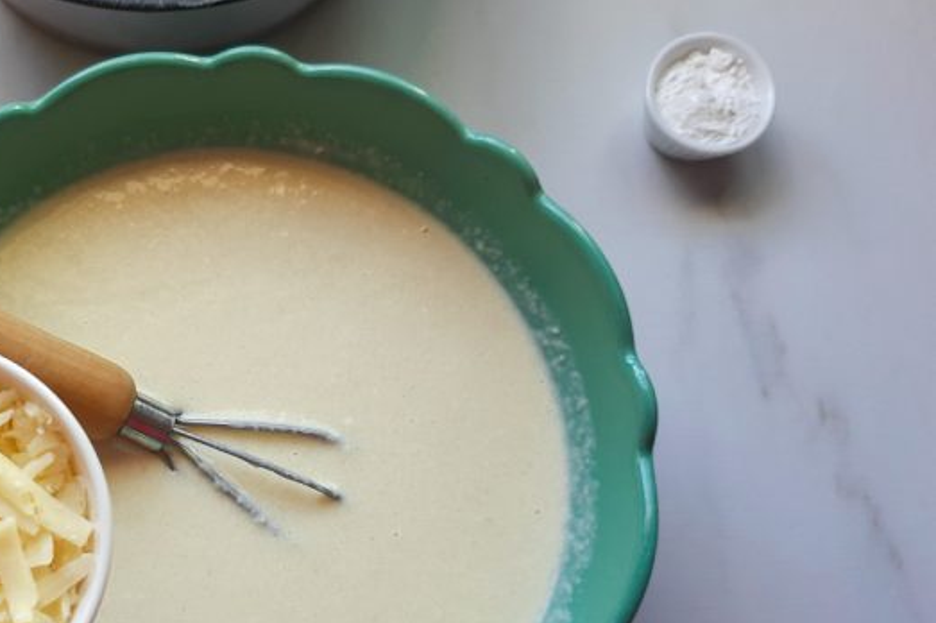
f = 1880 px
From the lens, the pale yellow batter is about 20.9 in away.
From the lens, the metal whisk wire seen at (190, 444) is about 21.1 in away.
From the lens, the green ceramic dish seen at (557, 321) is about 21.3 in away.
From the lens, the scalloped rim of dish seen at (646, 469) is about 20.1 in away.
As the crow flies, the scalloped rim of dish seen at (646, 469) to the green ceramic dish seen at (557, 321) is 2.2 in.
